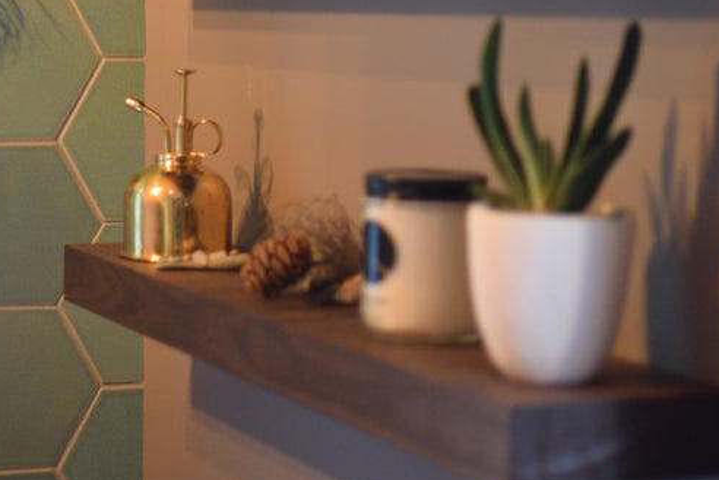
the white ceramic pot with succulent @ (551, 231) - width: 0.10 m
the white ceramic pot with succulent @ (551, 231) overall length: 0.21 m
